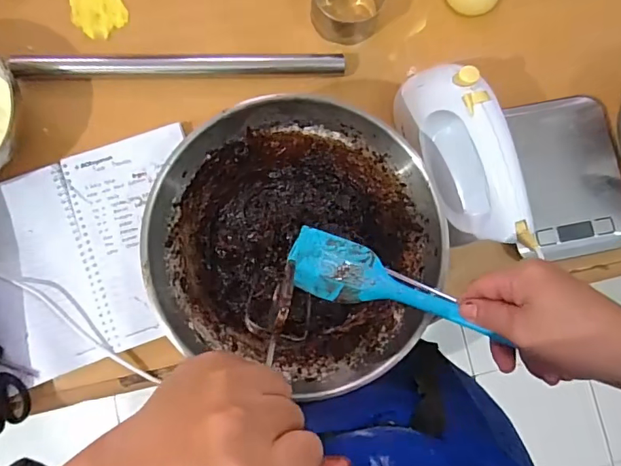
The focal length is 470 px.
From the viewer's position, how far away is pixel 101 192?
49.6 cm

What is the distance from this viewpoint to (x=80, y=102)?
0.51 meters

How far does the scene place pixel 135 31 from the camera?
52.9cm

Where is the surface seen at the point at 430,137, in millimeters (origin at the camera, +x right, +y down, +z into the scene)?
(119, -94, 453)

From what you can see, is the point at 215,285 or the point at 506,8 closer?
the point at 215,285

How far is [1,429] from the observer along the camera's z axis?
0.48 metres

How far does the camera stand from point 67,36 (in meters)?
0.52

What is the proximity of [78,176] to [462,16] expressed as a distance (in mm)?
467

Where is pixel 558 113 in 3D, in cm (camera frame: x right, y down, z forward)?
(29.5, -14.2, 54.3)

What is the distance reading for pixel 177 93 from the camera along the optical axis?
0.55 meters

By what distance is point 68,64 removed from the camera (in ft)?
1.63

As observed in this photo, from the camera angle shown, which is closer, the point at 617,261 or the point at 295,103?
the point at 295,103

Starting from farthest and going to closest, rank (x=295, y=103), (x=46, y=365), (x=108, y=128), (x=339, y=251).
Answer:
(x=108, y=128) > (x=46, y=365) > (x=295, y=103) > (x=339, y=251)

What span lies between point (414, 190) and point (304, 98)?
0.14 metres

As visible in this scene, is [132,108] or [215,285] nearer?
[215,285]

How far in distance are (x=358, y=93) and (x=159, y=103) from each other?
0.23 m

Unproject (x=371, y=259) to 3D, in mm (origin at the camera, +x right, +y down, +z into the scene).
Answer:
(49, 21, 373)

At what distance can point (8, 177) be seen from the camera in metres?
0.49

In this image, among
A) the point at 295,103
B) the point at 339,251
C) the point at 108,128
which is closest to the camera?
the point at 339,251

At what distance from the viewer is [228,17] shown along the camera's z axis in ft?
1.80

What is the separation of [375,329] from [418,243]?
0.304 ft

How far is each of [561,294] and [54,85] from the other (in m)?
0.52

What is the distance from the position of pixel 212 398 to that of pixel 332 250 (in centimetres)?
19.2
